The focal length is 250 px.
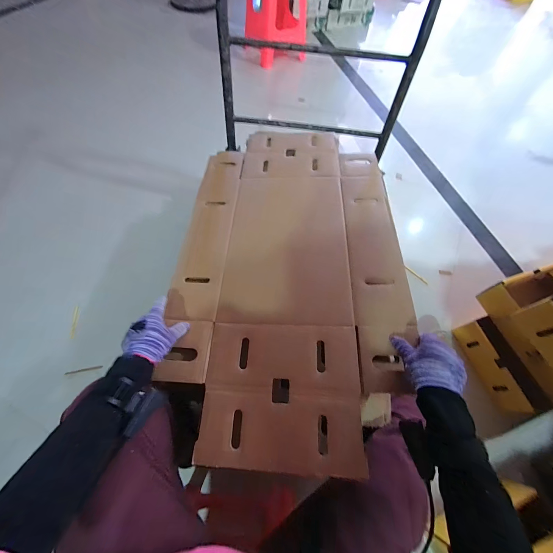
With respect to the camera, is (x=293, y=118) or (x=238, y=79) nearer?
(x=293, y=118)

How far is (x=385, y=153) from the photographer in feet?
4.764

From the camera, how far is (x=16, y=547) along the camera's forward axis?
0.266m

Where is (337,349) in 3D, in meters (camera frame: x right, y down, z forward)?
(0.116, 0.137, 0.472)

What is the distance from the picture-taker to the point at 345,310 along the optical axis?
1.658ft

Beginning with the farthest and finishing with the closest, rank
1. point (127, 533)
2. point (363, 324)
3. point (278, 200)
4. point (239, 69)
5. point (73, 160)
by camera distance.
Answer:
point (239, 69) → point (73, 160) → point (278, 200) → point (363, 324) → point (127, 533)

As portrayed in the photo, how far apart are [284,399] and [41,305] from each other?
136.5cm

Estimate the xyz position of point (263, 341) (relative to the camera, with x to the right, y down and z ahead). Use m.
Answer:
(-0.025, 0.128, 0.491)

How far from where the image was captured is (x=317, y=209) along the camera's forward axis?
0.645 metres

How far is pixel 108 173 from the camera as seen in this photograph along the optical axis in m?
1.530

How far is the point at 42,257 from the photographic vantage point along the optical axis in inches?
48.16

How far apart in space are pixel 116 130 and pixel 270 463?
196.7 cm

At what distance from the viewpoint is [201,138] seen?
5.870 ft

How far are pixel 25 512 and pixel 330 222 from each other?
66.7 centimetres

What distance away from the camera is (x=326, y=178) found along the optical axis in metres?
0.693

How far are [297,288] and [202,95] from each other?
185.6cm

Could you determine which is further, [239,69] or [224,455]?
[239,69]

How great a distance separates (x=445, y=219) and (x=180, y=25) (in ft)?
7.952

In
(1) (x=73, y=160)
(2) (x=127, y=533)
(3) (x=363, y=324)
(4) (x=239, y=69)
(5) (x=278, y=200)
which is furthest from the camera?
(4) (x=239, y=69)

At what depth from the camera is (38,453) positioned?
298 mm

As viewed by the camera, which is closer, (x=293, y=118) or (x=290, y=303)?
(x=290, y=303)

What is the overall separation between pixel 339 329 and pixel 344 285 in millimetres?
96

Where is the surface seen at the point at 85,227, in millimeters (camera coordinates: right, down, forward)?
(-1117, -287, 1456)
